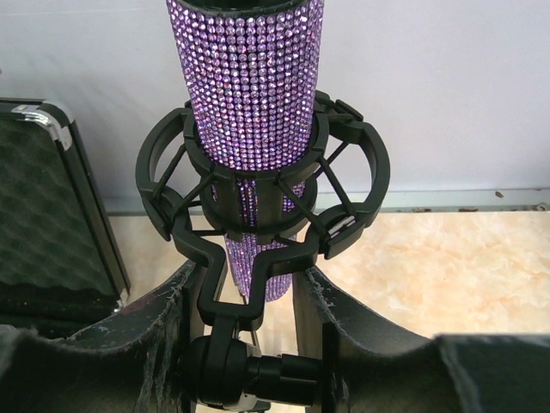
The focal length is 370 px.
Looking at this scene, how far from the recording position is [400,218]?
439 mm

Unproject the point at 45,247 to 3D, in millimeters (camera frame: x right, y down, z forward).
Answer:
(-206, 37, 325)

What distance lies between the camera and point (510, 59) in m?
0.296

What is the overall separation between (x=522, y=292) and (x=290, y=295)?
0.245 meters

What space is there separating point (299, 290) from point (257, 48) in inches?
2.91

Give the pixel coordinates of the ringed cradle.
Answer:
(163, 172)

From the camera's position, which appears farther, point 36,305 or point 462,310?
point 462,310

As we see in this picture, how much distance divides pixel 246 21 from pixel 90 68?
26.5 centimetres

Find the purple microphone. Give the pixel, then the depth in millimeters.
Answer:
(249,86), 98 millimeters

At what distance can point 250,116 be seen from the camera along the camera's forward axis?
4.14 inches

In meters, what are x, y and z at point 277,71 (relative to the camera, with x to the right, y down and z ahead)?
(0.000, -0.035, 0.097)

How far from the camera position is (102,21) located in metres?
0.260

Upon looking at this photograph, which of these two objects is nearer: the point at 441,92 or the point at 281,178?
the point at 281,178

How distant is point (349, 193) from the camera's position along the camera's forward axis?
462 millimetres

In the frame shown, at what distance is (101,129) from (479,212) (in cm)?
42.7

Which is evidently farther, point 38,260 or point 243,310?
point 38,260

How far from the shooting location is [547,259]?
16.23 inches

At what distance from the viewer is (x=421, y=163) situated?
0.421m

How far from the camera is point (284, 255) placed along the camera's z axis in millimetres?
121
